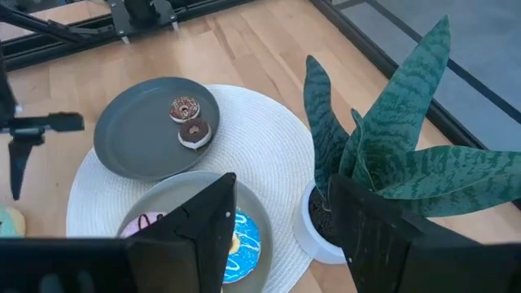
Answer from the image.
Q: Up or down: where is the white plant pot at 326,252 in the image relative to the potted plant at 442,180? Answer in JSON.
A: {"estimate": "down"}
Q: Answer right or left: which side of the blue sprinkled donut at 245,251 is the gripper on in the image? Answer in JSON.
A: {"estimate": "right"}
Q: hey, in this photo is the blue sprinkled donut at 245,251 on the left or right side of the white plant pot at 326,252? Answer in JSON.
A: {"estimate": "left"}
Q: For the potted plant at 442,180, the stationary target, which direction must the white plant pot at 326,252 be moved horizontally in the image? Answer in JSON.
A: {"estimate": "right"}
Q: The white plant pot at 326,252 is where the potted plant at 442,180 needs to go. Does it have to move closer to the camera or farther from the camera? Answer in JSON.
A: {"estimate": "farther"}
Q: If the camera-carrying gripper advances 6 cm, do the fingertips stop short of the point even with the blue sprinkled donut at 245,251? Answer in JSON.
A: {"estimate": true}
